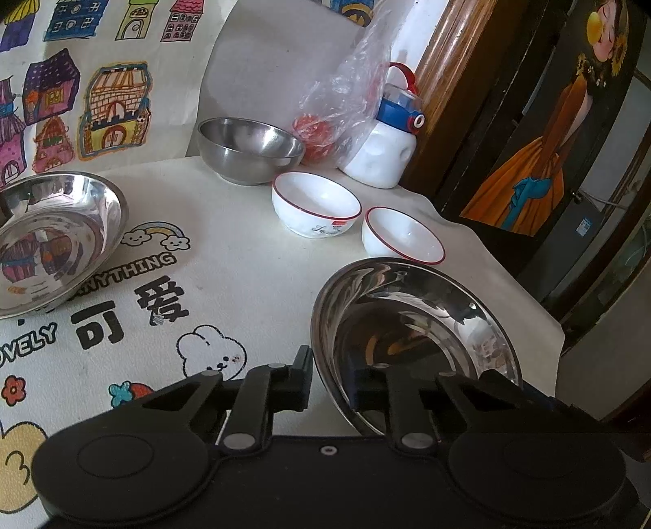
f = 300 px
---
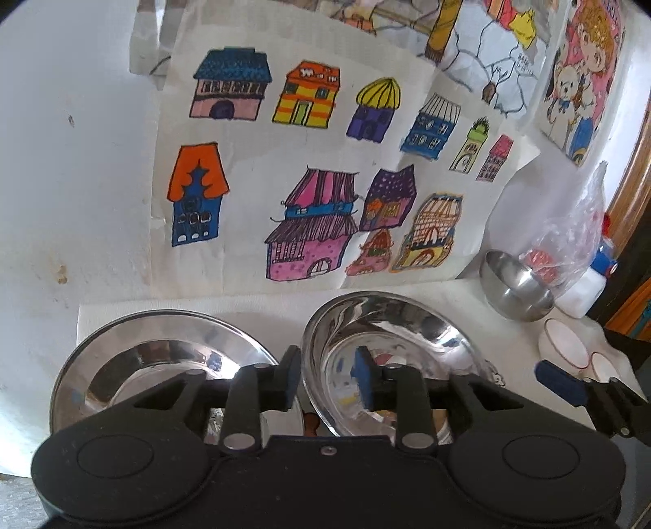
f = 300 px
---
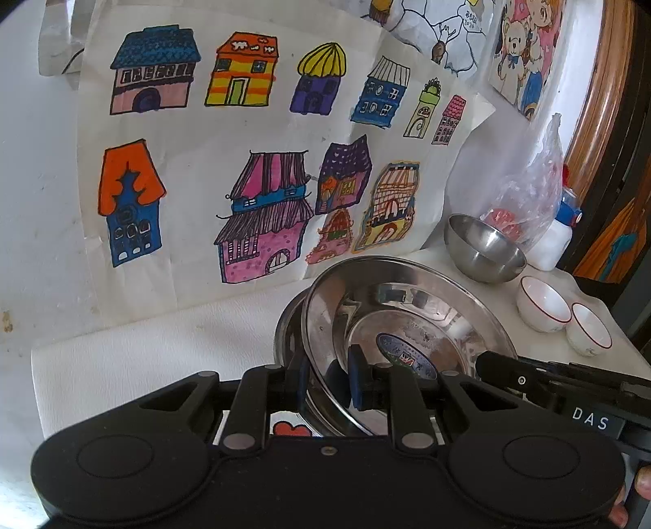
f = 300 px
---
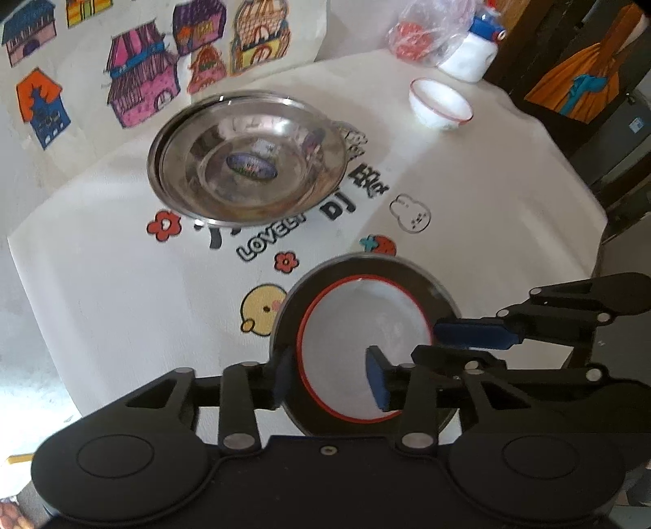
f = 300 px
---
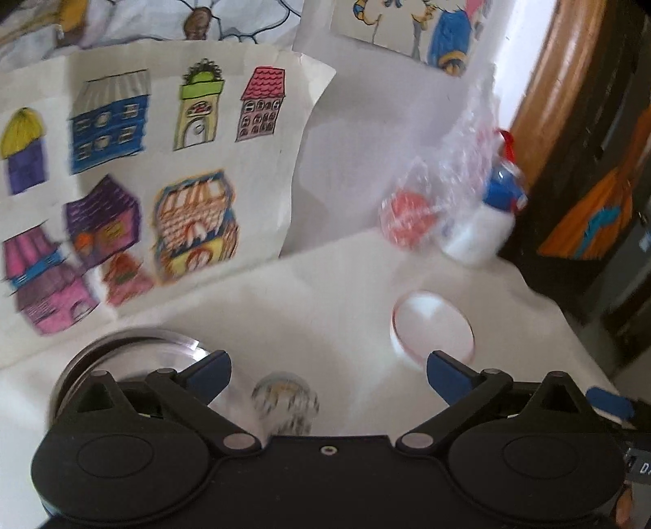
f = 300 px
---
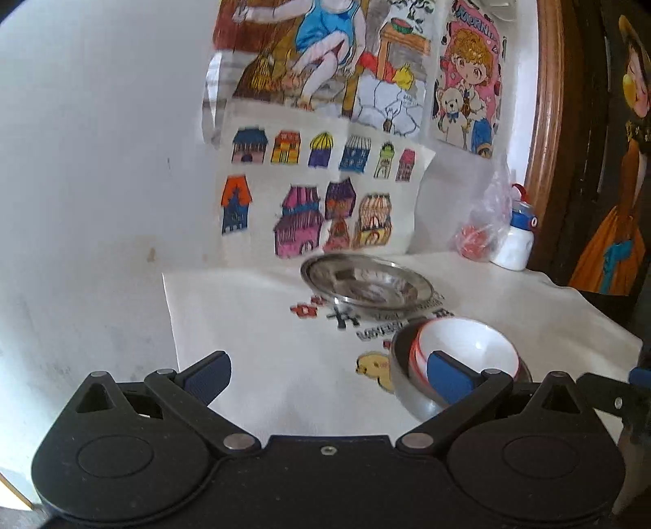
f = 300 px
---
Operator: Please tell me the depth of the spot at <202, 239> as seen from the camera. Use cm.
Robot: 38.3 cm
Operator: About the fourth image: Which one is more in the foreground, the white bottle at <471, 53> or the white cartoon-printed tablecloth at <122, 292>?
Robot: The white cartoon-printed tablecloth
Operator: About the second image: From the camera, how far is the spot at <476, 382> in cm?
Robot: 8.6 cm
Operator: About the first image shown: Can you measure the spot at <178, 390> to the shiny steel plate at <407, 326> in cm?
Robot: 16.5 cm
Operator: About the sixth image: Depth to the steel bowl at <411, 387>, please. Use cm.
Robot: 18.9 cm
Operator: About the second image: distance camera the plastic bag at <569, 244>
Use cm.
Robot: 37.3 cm
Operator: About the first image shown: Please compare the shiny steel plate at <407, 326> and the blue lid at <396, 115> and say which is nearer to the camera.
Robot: The shiny steel plate
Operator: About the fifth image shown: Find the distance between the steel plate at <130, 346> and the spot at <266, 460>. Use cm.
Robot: 19.7 cm
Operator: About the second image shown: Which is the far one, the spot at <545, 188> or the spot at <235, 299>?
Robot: The spot at <545, 188>
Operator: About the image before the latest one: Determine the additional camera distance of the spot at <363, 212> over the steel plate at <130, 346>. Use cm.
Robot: 20.0 cm
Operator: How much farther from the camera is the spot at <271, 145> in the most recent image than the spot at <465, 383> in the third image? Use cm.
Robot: 29.0 cm
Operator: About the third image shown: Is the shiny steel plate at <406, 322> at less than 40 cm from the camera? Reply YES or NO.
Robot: YES
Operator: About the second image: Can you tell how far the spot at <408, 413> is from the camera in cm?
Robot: 7.2 cm
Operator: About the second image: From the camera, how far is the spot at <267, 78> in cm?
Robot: 15.7 cm
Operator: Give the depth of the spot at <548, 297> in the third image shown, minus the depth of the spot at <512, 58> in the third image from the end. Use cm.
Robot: -14.8 cm
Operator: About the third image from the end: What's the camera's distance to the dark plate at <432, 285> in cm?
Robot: 18.1 cm
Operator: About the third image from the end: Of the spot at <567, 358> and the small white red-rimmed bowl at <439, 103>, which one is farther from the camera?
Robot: The small white red-rimmed bowl at <439, 103>
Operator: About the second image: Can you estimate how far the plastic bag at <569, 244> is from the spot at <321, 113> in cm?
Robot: 43.7 cm
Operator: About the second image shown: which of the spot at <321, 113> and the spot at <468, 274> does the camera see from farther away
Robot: The spot at <468, 274>
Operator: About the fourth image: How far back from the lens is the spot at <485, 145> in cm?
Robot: 35.0 cm
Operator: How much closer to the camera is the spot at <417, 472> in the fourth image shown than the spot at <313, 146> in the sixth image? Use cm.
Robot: 35.7 cm
